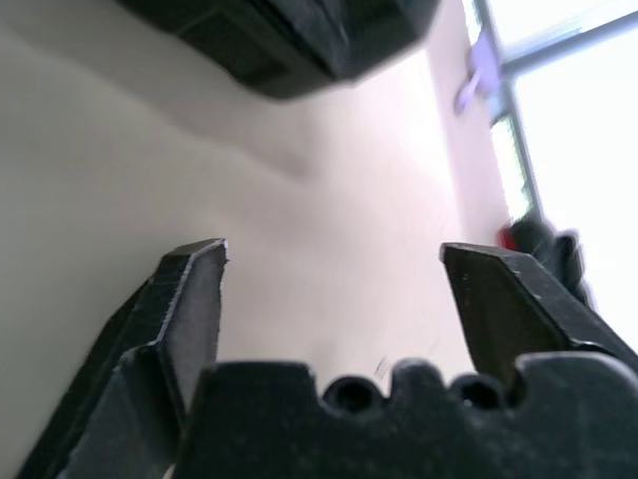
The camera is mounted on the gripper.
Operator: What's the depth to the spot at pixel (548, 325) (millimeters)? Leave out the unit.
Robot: 64
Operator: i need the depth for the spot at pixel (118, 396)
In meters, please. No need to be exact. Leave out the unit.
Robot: 0.06
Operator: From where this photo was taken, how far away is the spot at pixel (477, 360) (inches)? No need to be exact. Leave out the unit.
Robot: 3
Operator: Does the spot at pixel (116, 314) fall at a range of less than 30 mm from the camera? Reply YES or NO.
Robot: NO
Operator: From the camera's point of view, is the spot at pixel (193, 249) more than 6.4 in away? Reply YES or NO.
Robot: NO
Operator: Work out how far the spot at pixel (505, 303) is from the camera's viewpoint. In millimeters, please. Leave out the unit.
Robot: 76
